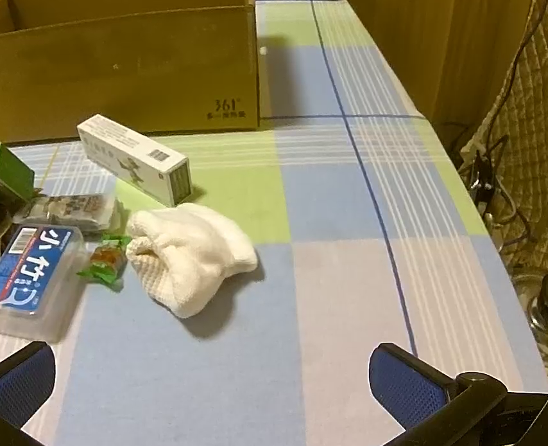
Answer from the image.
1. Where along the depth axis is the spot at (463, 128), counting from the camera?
About 107.2 cm from the camera.
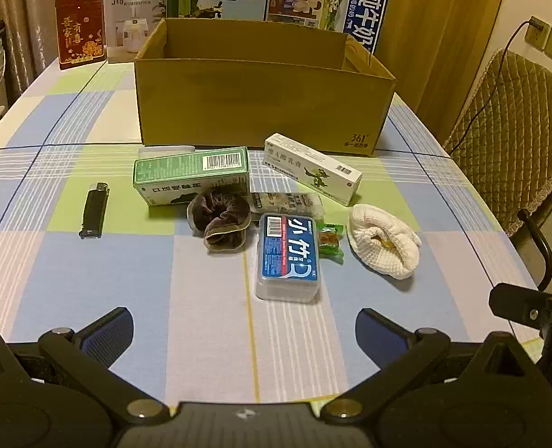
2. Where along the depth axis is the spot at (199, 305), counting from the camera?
About 28.2 cm from the camera.
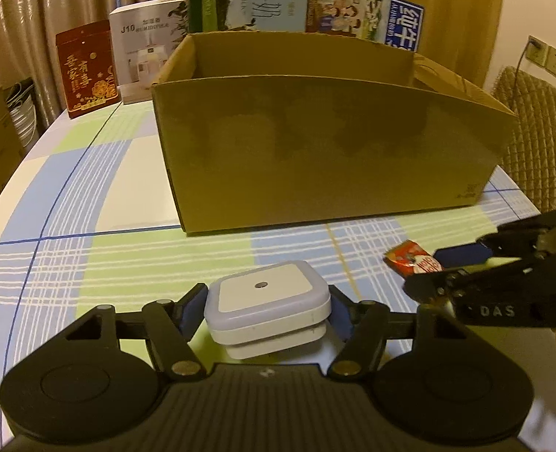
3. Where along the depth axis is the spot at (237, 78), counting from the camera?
About 13.2 cm from the camera.
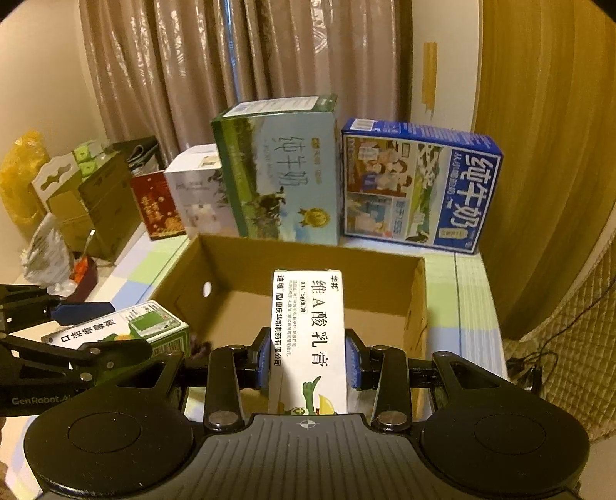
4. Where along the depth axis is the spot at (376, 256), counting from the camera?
About 35.9 cm from the camera.
